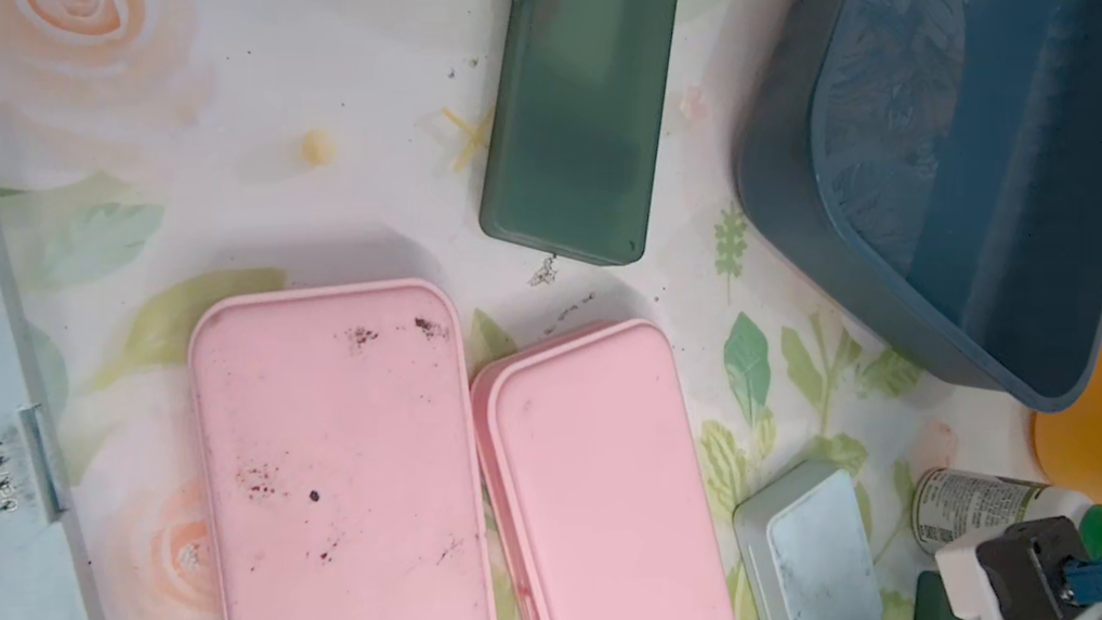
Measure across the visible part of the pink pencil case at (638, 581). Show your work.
Actual size: about 8.9 cm
Endpoints: (520, 609), (720, 562)
Size in the image = sqrt((720 - 520)^2 + (609 - 562)^2) = 205 px
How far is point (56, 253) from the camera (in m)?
0.226
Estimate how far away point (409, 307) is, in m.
0.252
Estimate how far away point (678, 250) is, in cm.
35.0
